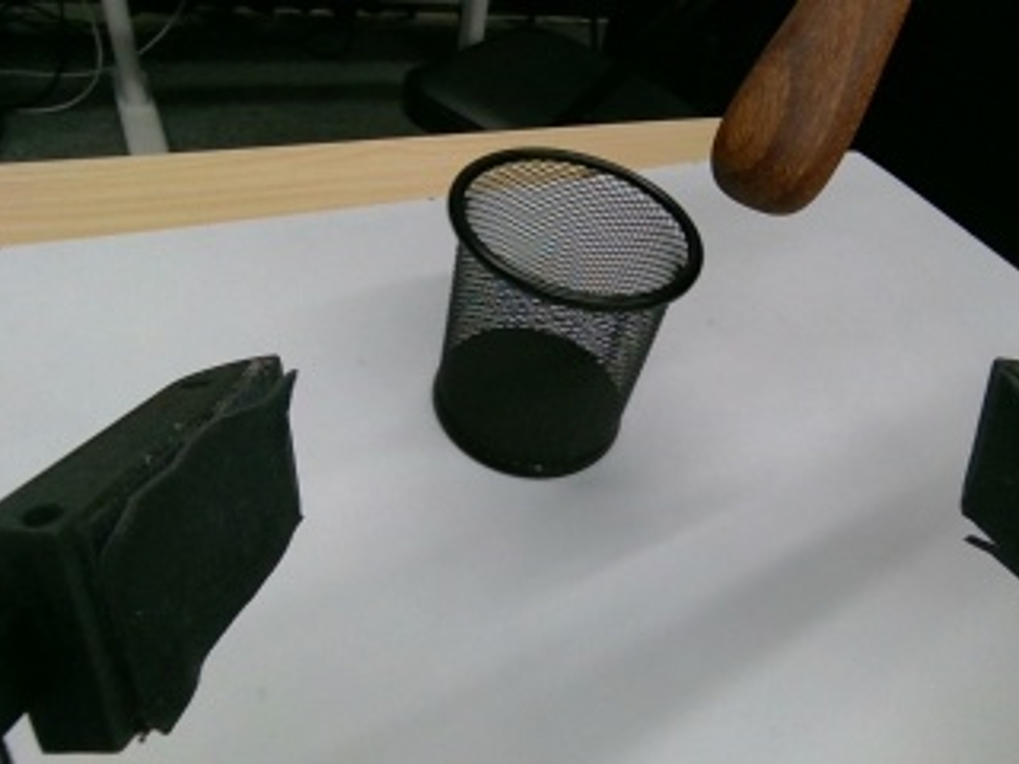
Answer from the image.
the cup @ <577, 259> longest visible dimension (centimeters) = 13
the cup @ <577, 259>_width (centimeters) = 7
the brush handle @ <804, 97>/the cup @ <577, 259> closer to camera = brush handle
